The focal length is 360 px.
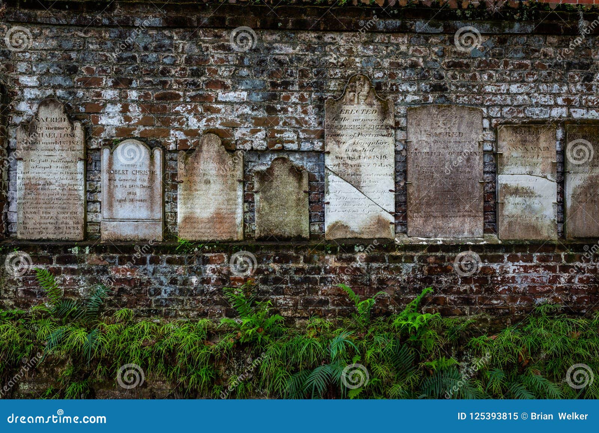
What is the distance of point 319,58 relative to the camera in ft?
12.9

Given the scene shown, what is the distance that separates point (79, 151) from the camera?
12.5 feet

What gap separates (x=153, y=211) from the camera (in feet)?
12.7

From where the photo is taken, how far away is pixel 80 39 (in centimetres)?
384

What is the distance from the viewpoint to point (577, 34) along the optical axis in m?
3.99

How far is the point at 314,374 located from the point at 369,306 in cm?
86

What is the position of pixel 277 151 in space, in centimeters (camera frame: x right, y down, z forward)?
(-24, -72, 392)

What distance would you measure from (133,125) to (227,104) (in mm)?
1037

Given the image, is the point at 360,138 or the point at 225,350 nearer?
the point at 225,350

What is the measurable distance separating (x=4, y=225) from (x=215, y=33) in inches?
122

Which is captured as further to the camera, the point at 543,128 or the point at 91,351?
the point at 543,128

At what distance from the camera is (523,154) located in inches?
156

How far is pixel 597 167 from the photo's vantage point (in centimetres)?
398

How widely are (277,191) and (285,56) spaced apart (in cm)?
148

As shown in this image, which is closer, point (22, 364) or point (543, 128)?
point (22, 364)

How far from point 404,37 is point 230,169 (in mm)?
2427

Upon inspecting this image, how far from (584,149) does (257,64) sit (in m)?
3.77

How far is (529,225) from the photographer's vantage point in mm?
3984

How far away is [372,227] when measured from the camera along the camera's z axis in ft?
12.9

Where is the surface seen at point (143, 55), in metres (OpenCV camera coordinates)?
(-1.69, -1.74, 3.85)

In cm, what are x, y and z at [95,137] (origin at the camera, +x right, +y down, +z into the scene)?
(-221, -86, 385)
